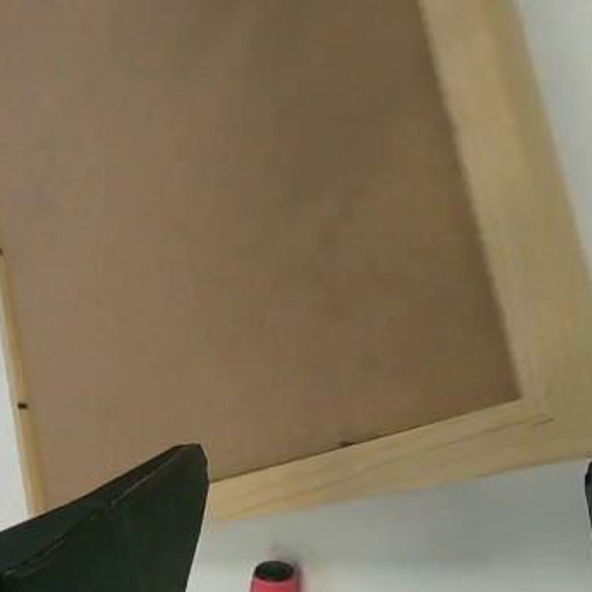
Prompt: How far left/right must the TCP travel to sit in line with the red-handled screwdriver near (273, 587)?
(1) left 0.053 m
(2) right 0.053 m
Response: 1

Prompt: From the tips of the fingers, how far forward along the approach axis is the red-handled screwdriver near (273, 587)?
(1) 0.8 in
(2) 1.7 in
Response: 2

